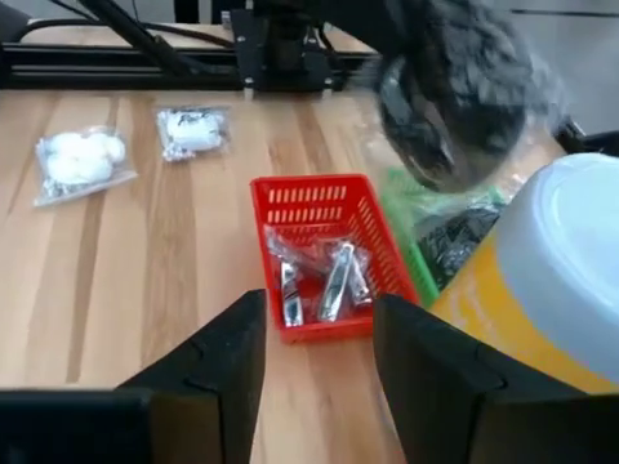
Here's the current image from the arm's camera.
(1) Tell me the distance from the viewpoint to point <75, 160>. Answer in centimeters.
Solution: 40.2 centimeters
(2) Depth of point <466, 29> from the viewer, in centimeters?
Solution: 18.9 centimeters
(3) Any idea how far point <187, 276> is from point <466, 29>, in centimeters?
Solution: 28.5 centimeters
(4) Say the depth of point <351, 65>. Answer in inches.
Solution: 23.8 inches
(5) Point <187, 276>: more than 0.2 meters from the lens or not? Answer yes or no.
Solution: yes
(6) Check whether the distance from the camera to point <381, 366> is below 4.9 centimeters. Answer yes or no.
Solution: no
